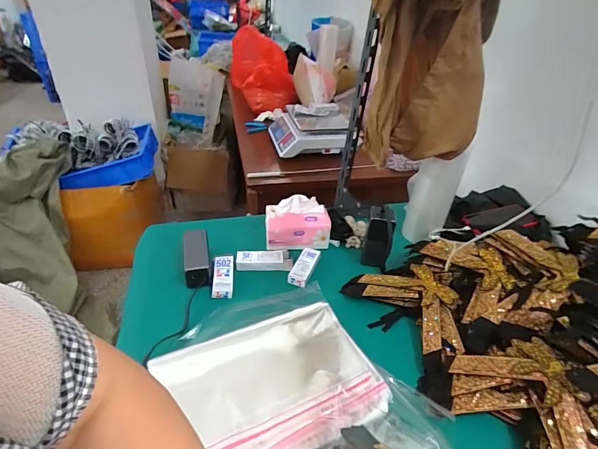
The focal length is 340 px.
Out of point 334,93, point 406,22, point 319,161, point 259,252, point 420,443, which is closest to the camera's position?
point 420,443

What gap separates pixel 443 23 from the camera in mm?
523

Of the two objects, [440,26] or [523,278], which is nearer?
[440,26]

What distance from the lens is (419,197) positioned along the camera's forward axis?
0.827 m

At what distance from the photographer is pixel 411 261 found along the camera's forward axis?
0.709 metres

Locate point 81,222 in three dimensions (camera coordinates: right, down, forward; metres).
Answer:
(-0.948, -0.010, 1.498)

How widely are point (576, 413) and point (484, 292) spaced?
0.207 m

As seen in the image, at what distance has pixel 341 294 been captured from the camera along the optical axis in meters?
0.686

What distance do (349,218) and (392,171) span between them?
0.401 metres

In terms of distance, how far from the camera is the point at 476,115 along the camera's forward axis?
58.0 centimetres

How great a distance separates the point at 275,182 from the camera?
3.657 feet

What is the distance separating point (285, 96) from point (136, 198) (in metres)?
0.812

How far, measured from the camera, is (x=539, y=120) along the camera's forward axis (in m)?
0.817

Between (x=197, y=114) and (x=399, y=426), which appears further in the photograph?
(x=197, y=114)

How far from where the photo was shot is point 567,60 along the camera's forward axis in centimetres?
70.4

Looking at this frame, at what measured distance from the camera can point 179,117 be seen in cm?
217.2

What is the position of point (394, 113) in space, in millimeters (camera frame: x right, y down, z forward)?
(169, -197, 610)

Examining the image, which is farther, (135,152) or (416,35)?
(135,152)

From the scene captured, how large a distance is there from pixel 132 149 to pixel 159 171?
1.156 feet

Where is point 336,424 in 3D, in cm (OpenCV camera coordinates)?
(5.3, 28.1, 48.3)

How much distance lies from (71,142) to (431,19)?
160.8 cm

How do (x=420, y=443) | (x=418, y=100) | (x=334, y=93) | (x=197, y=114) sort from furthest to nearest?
1. (x=197, y=114)
2. (x=334, y=93)
3. (x=418, y=100)
4. (x=420, y=443)

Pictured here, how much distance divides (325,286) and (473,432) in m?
0.334
